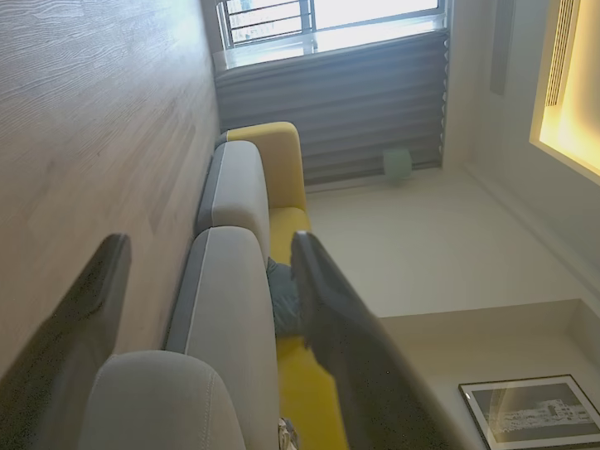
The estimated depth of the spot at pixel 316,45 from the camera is 3.5m.
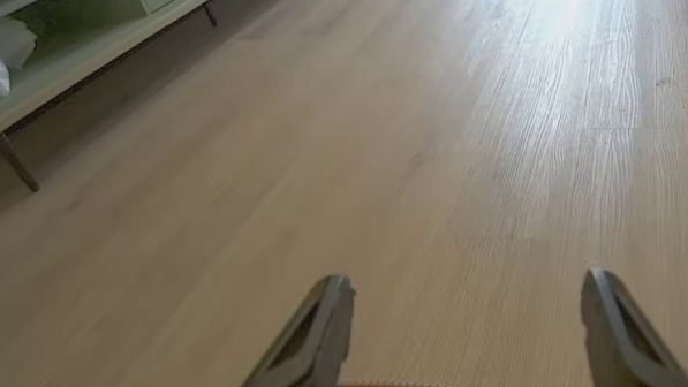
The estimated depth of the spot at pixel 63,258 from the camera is 1.1m.
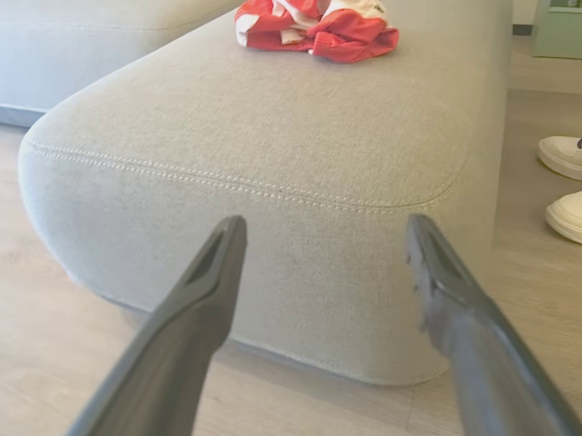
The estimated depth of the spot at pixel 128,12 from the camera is 0.9m.
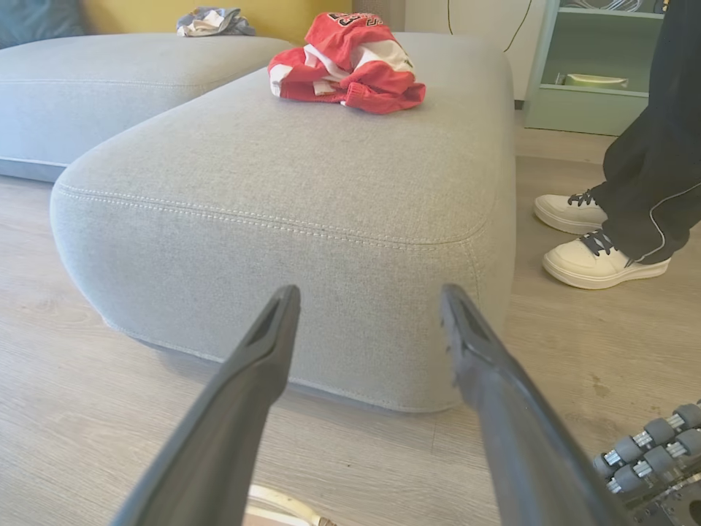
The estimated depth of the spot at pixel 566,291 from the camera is 0.7m.
